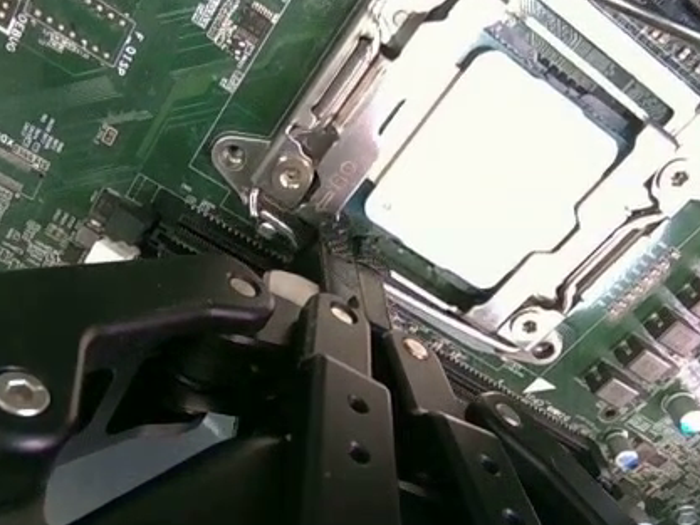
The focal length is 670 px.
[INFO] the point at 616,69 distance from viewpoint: 5.6 in
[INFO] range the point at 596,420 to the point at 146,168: 5.5 in
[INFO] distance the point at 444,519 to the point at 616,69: 4.0 in
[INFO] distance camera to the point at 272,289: 4.9 in
